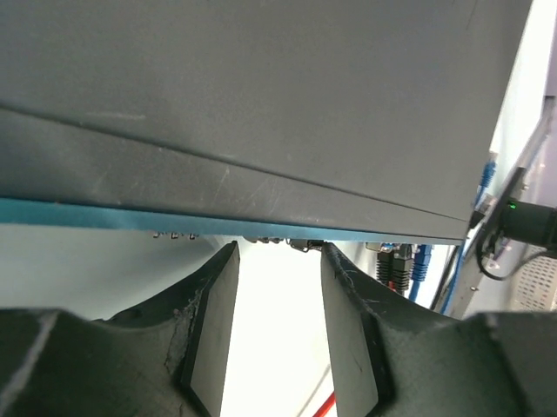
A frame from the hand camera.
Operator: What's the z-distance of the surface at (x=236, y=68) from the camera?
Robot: 9.0 cm
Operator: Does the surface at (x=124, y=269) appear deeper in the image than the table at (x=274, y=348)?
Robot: no
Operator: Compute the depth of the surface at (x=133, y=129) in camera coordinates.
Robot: 7.4 cm
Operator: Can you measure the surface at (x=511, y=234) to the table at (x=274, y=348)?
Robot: 48.1 cm
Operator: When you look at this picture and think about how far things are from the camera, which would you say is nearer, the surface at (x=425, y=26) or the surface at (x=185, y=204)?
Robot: the surface at (x=185, y=204)
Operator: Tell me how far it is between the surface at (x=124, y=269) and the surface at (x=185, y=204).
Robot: 5.5 cm
